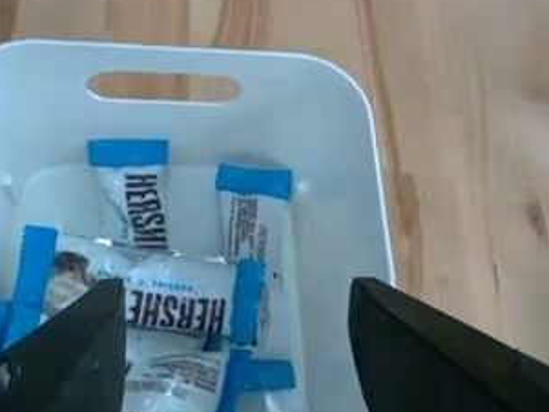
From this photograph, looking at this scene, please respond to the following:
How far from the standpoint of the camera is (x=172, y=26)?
297mm

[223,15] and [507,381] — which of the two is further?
[223,15]

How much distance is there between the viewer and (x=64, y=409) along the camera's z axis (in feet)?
0.21

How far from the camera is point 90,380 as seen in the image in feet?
0.24

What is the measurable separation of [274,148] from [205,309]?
7.4cm

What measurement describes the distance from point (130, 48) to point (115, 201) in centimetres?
6.9

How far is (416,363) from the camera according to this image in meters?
0.09

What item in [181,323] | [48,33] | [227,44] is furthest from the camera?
[227,44]

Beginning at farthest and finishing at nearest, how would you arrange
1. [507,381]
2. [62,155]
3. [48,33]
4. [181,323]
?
[48,33] → [62,155] → [181,323] → [507,381]

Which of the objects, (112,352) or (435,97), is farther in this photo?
(435,97)

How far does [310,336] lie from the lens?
0.789 ft

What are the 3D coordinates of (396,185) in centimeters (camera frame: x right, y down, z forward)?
(5.7, -1.0, 29.5)

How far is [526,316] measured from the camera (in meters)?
0.29

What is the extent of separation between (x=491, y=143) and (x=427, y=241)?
0.225 feet

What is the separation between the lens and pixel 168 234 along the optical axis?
245mm

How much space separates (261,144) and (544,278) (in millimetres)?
151

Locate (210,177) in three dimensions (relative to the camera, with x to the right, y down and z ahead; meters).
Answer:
(-0.029, -0.012, 0.259)

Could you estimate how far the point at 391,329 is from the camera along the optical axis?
0.09m

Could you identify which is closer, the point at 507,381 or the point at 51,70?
the point at 507,381

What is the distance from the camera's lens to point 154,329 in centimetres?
21.5

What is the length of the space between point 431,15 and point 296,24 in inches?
3.10

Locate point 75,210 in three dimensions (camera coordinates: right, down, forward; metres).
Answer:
(-0.084, 0.002, 0.243)

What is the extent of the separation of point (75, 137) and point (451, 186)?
0.18 metres
